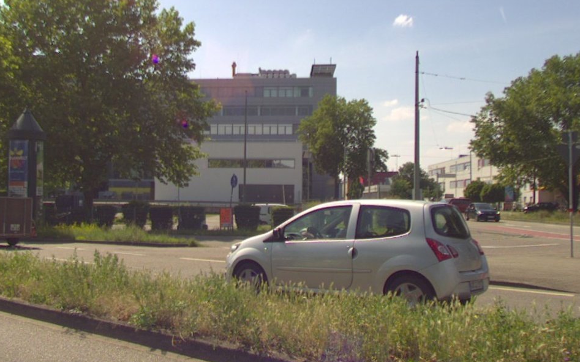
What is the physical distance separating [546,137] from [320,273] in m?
83.0

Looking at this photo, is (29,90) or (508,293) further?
(29,90)

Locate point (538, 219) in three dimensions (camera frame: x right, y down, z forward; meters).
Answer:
(20.67, 3.18, 54.72)

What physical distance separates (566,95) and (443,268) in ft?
273

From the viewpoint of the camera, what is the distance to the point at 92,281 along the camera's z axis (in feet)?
23.4

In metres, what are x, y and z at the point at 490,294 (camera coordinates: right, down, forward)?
(2.13, 1.19, 6.92)

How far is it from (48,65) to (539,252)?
33628 mm

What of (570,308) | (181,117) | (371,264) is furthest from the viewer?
(181,117)

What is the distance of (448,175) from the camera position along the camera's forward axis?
39.2 meters

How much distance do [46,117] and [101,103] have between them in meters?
3.41

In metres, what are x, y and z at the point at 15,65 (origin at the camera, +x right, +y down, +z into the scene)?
(-14.61, -6.00, 30.99)

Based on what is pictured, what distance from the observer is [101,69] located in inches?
1333

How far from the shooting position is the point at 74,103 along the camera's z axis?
31.6 meters

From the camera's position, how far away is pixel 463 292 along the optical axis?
7.04 m

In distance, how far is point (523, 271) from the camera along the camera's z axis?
6.85 m

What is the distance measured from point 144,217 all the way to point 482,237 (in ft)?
95.3

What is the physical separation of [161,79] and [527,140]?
61023mm

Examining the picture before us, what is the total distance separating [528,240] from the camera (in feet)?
24.0

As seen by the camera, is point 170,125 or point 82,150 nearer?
point 82,150

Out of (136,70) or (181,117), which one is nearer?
(136,70)

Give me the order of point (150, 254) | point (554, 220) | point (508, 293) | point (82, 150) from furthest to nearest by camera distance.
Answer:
point (554, 220) > point (82, 150) > point (150, 254) > point (508, 293)

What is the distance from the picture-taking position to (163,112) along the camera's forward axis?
39.6 meters

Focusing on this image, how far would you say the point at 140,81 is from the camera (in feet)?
123
